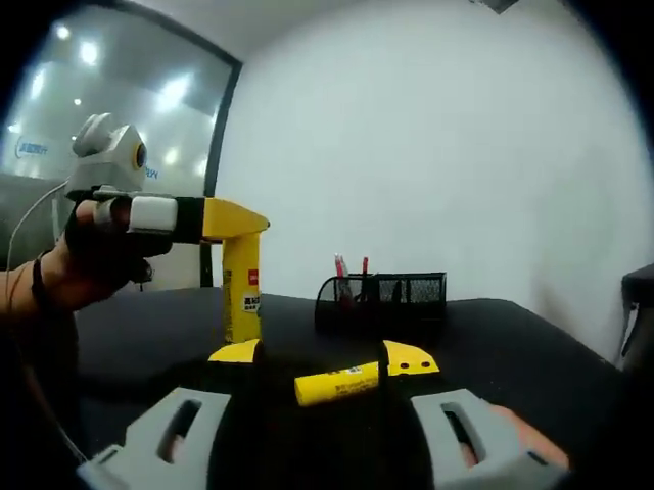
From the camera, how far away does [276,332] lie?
366mm

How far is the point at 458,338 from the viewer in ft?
0.885

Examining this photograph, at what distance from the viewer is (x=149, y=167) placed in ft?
2.322

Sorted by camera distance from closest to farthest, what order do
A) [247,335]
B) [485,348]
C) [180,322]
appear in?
[247,335]
[485,348]
[180,322]

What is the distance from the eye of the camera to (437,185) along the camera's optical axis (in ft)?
1.842

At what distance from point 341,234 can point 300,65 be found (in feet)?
2.996

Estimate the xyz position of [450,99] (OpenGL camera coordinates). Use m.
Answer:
(0.430, 0.496, -0.527)

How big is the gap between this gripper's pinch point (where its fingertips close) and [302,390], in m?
0.078

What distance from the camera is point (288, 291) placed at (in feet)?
2.548

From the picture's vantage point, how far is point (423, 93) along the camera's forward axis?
1.876 feet

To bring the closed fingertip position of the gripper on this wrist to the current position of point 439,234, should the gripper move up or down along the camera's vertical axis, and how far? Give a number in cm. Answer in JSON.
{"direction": "up", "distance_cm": 8.4}

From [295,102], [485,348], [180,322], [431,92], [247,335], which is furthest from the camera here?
[295,102]

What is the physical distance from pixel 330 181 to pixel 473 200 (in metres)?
0.469

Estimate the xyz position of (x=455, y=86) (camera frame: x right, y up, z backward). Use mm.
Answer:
(465, 563, -511)

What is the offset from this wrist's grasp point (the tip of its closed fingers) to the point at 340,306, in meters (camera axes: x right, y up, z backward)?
(0.021, -0.069, -0.292)

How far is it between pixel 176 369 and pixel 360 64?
1.098 metres

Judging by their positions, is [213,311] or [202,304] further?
[202,304]

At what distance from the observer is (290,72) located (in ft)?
2.813

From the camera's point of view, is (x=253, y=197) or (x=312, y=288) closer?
(x=312, y=288)

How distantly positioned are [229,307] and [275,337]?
0.228m

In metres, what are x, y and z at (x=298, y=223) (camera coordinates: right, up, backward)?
(-0.092, 0.076, -0.770)

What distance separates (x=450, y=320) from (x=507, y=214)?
1.222ft

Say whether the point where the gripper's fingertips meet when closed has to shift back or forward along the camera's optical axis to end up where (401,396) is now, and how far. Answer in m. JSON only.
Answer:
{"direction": "back", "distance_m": 0.070}

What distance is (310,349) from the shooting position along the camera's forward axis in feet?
0.960

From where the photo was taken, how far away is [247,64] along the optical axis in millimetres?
1063

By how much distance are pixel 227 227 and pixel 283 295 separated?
27.20 inches

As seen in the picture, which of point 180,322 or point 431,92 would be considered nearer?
point 180,322
